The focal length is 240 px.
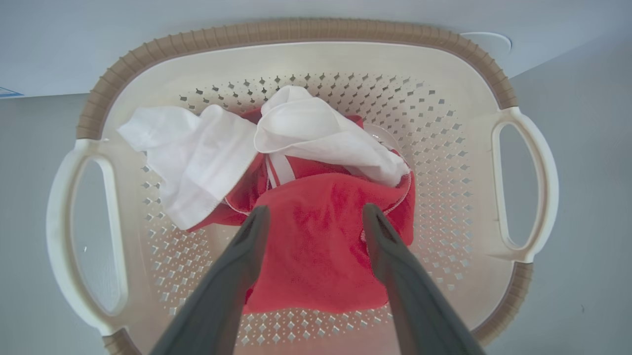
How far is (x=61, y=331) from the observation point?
26.7cm

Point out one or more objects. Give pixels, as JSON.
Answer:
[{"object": "white cloth", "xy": [197, 153]}, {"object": "red garments", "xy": [321, 257]}]

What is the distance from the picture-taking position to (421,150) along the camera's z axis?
216 millimetres

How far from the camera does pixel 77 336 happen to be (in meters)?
0.270

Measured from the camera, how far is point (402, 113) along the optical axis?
21.7cm
